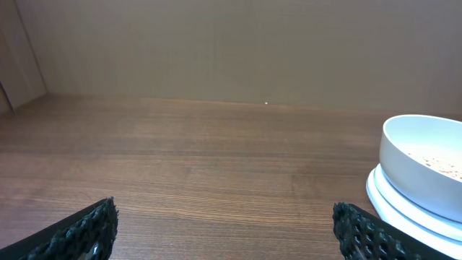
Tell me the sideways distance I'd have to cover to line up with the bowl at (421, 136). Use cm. Right by 28.7 cm
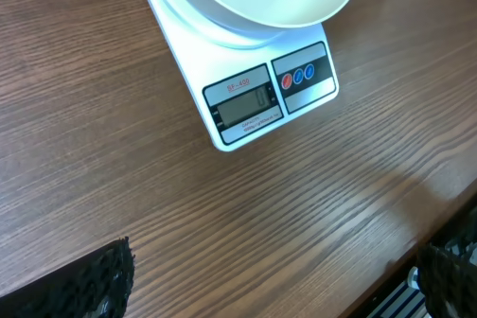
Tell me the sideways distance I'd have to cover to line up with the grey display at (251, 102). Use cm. Left by 2.8 cm
